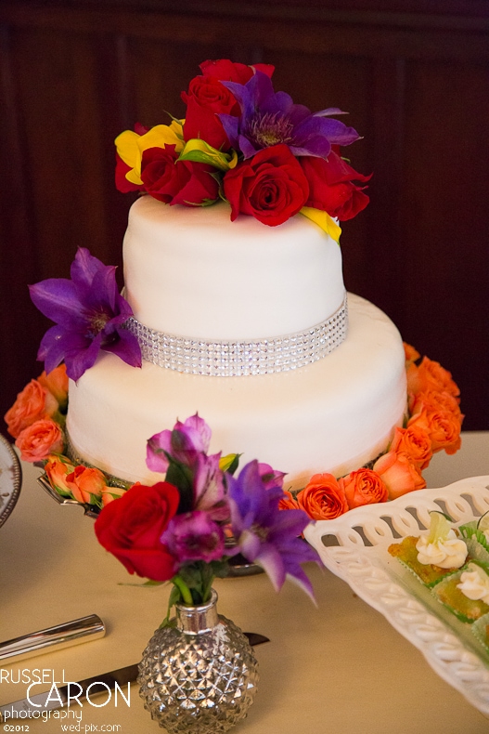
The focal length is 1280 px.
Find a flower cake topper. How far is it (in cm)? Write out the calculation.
Pixel: (245, 152)
Edges: (121, 134), (369, 176)
Apparent size = √((369 − 121)² + (176 − 134)²) = 252 px
Real size ≈ 17.4 cm
Depth = focal length × real size ÷ apparent size = 1280 × 17.4 ÷ 252 = 88.4 cm
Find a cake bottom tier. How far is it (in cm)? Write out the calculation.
Pixel: (253, 406)
Edges: (67, 425), (404, 392)
Apparent size = √((404 − 67)² + (425 − 392)²) = 339 px
Real size ≈ 23.7 cm
Depth = focal length × real size ÷ apparent size = 1280 × 23.7 ÷ 339 = 89.5 cm
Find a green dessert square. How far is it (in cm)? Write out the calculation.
Pixel: (414, 564)
Edges: (393, 543), (441, 580)
Apparent size = √((441 − 393)² + (580 − 543)²) = 61 px
Real size ≈ 3.8 cm
Depth = focal length × real size ÷ apparent size = 1280 × 3.8 ÷ 61 = 79.7 cm
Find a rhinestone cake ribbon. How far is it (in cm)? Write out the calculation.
Pixel: (240, 350)
Edges: (142, 354), (341, 343)
Apparent size = √((341 − 142)² + (354 − 343)²) = 199 px
Real size ≈ 13.9 cm
Depth = focal length × real size ÷ apparent size = 1280 × 13.9 ÷ 199 = 89.4 cm
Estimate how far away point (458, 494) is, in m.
0.864
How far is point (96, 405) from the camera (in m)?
0.905
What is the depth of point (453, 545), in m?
0.802
